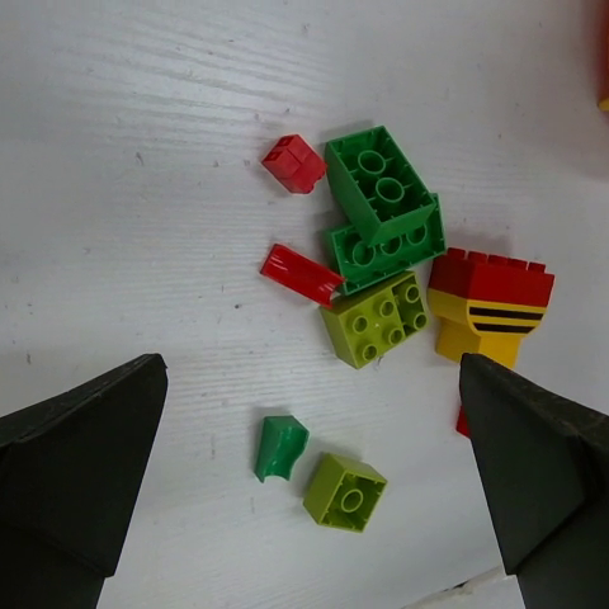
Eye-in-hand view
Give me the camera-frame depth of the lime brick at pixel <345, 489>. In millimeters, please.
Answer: Roughly 258 millimeters.
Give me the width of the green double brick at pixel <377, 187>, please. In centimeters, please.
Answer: Roughly 3.6 centimeters.
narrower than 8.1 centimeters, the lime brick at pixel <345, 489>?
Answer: Yep.
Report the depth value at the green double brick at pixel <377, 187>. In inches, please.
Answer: Roughly 8.7 inches.
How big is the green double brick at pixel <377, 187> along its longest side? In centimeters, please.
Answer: Roughly 5.2 centimeters.
